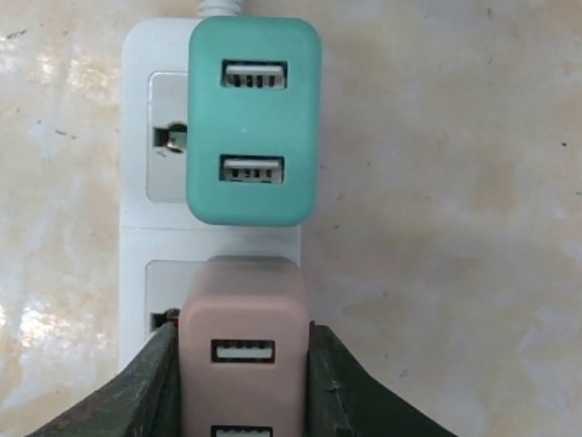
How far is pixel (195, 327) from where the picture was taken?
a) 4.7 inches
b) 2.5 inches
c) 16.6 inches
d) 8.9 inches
a
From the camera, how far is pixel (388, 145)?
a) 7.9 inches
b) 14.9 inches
a
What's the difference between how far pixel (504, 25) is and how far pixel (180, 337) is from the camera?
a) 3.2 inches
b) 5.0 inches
a
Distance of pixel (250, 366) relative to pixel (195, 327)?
0.5 inches
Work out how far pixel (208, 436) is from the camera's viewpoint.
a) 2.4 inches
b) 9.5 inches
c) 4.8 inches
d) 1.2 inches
c
